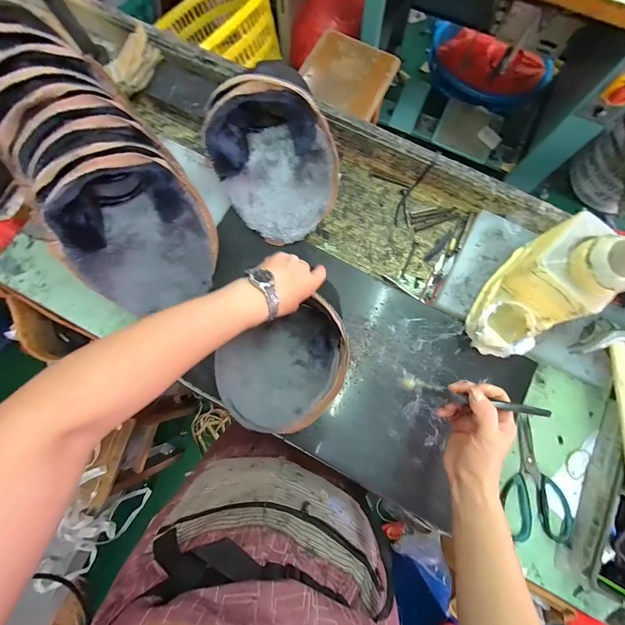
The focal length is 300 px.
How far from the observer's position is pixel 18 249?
57.6 centimetres

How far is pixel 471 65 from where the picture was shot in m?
1.16

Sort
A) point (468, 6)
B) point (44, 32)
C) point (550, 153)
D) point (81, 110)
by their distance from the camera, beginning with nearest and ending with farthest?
point (81, 110) → point (44, 32) → point (550, 153) → point (468, 6)

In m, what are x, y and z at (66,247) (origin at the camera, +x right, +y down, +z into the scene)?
(-0.343, -0.091, 0.420)

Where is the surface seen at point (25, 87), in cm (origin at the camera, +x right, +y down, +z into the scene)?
(-41.3, -32.4, 43.4)

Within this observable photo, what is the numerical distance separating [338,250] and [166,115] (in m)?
0.46

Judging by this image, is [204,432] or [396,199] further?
[204,432]

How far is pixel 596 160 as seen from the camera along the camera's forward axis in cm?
120.8

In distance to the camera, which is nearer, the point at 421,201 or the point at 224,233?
the point at 224,233

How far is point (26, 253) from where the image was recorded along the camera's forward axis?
1.875 feet

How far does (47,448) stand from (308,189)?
1.569 ft

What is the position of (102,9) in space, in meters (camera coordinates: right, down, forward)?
(-0.399, -0.575, 0.573)

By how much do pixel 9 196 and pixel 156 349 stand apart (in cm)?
63.7

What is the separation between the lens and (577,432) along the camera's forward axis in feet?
1.64

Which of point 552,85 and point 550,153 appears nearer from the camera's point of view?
point 550,153

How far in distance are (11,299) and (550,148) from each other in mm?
1609

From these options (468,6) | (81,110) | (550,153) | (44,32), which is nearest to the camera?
(81,110)

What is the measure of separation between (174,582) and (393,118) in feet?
5.38

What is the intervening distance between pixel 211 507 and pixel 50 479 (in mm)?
238

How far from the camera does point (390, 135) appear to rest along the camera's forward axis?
525 mm

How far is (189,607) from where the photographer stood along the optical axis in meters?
0.21

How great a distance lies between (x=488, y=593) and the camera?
0.913ft

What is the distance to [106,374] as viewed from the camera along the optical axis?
24.2 cm
